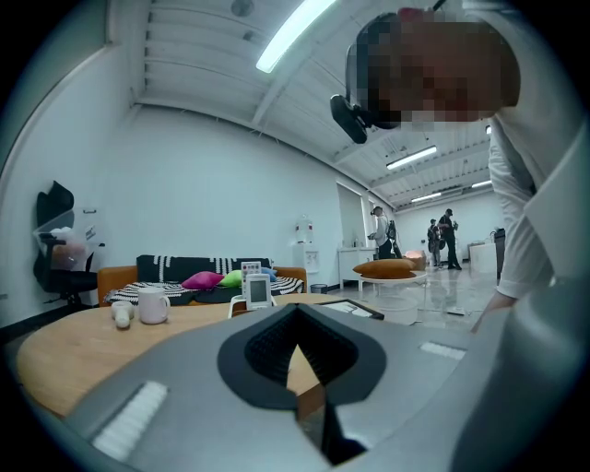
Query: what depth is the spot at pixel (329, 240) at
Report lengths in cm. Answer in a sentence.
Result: The depth of the spot at pixel (329, 240) is 264.1 cm.
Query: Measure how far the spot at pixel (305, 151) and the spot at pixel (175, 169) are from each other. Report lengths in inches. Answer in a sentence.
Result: The estimated distance from the spot at pixel (175, 169) to the spot at pixel (305, 151) is 86.4 in.
